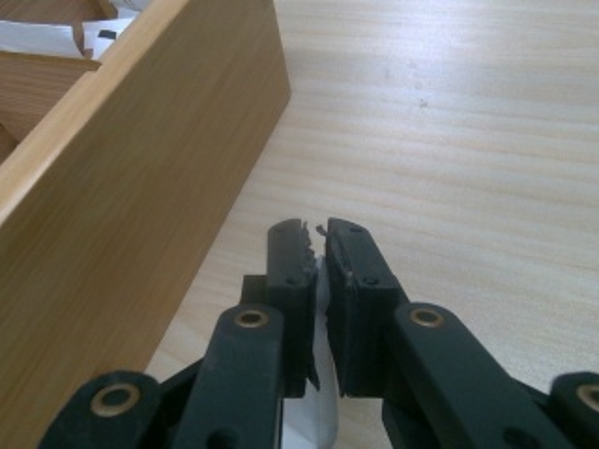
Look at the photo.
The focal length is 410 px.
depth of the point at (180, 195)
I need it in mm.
The camera is 128 millimeters from the point at (180, 195).
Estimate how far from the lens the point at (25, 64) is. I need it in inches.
Around 4.3 inches.
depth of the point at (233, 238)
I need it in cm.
It's about 15.6 centimeters away.
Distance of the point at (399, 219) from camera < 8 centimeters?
No
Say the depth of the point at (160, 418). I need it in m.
About 0.053 meters.
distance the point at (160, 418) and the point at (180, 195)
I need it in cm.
Somewhere around 8.6 centimeters.
